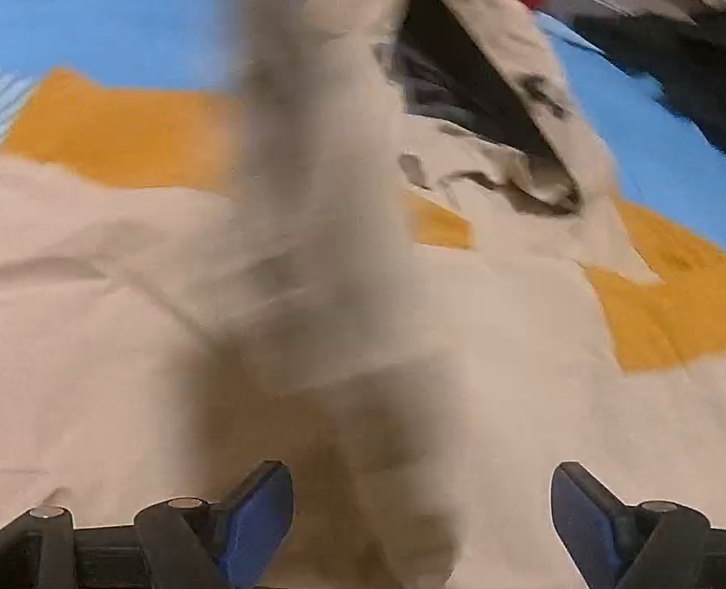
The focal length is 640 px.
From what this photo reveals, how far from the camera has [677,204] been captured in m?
0.56

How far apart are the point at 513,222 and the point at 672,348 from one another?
134 mm

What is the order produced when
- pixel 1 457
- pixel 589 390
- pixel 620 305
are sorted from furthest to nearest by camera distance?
1. pixel 620 305
2. pixel 589 390
3. pixel 1 457

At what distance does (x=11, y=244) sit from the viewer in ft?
0.84

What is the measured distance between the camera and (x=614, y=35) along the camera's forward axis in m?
0.83

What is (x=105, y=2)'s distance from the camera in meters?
0.48

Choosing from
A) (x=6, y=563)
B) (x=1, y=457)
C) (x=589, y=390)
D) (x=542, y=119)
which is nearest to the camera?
(x=6, y=563)

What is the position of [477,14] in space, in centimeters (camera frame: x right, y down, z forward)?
(8.1, -21.2, 43.8)

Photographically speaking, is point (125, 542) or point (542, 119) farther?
point (542, 119)

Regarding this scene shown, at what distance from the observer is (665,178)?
59.2 centimetres

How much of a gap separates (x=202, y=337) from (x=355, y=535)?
0.336 ft

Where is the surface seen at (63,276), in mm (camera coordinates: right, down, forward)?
(-130, -9, 252)

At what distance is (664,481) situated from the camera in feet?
0.93

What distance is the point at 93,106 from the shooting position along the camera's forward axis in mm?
348

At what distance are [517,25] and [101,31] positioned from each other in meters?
0.32

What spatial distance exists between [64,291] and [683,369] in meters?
0.32

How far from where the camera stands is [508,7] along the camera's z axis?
431mm

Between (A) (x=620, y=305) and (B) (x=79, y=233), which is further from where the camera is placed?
(A) (x=620, y=305)

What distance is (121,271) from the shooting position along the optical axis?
266 millimetres

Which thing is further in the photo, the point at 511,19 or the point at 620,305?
the point at 511,19

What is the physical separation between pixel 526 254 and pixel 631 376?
0.10 meters

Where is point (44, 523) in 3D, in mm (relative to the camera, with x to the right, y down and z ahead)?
(-51, 35, 87)

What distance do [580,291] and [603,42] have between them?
644mm
